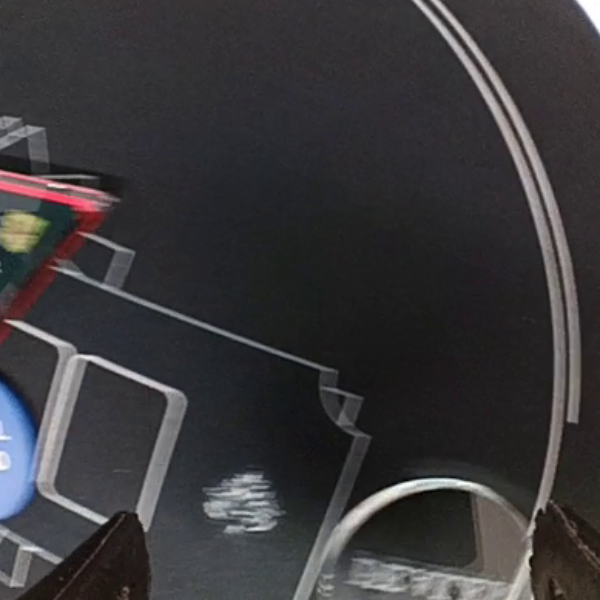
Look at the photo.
Is the red-edged black triangular marker positioned to the left or right of the gripper in this frame?

Left, that's it.

How far forward is the red-edged black triangular marker, measured from the fingertips along where the gripper points?

About 6.9 cm along the axis.

The red-edged black triangular marker - up or down from the gripper axis in the wrist image?

Up from the camera's view.

